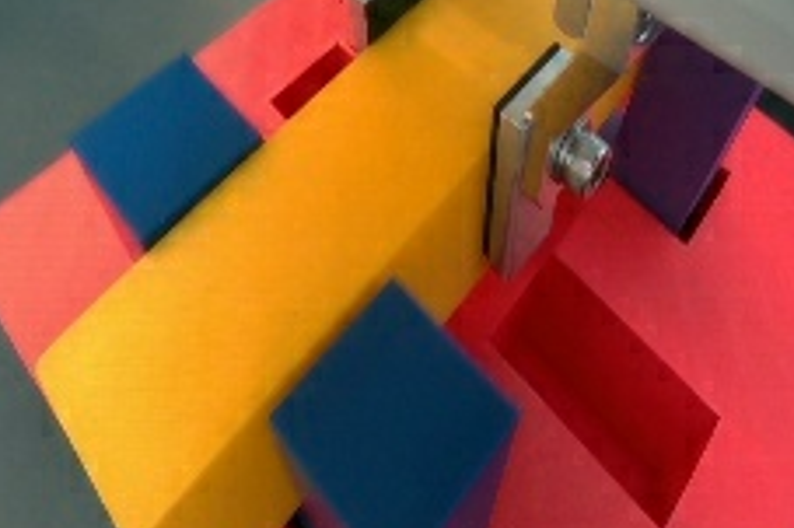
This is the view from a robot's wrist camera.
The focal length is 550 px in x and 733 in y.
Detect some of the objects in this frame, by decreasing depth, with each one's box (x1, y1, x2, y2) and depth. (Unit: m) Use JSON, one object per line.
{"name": "purple block", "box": [612, 31, 759, 234], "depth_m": 0.160}
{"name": "blue block", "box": [73, 56, 262, 248], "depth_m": 0.114}

